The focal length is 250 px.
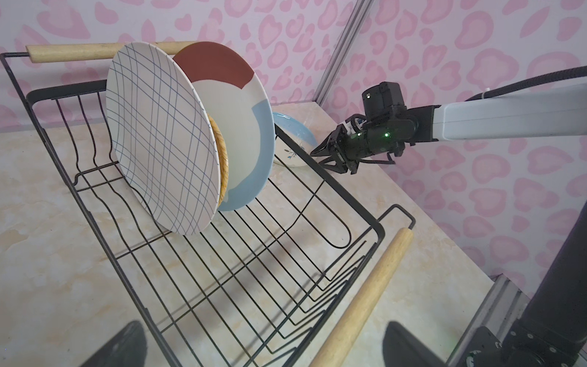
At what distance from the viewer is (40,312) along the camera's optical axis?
26.5 cm

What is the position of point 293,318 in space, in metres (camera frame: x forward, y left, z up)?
(0.396, 0.002, -0.205)

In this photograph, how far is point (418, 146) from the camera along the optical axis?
0.785 meters

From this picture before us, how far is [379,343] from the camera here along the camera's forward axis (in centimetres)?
43.3

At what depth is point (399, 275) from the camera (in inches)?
21.69

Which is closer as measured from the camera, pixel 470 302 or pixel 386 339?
pixel 386 339

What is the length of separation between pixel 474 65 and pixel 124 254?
83.8 cm

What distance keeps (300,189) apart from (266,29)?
1.309ft

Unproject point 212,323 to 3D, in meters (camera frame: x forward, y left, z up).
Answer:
(0.341, 0.119, -0.192)

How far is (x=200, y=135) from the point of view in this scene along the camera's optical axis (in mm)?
289

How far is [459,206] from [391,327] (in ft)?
2.523

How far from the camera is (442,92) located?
2.363 ft

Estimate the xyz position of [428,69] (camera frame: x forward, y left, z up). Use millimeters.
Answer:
(731, -354, 284)

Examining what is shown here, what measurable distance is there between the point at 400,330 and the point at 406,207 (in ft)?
2.250

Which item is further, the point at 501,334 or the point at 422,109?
the point at 501,334

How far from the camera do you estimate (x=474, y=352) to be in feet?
1.550

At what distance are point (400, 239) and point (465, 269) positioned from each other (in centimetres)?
46.6

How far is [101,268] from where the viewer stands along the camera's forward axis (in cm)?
32.3

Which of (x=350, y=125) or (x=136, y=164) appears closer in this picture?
(x=136, y=164)

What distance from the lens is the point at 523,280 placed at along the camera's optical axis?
26.70 inches

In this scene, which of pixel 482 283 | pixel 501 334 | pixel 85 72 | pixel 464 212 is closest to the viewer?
pixel 85 72

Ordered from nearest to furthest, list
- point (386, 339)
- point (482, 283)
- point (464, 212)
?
1. point (386, 339)
2. point (482, 283)
3. point (464, 212)

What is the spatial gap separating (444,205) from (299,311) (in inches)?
22.27
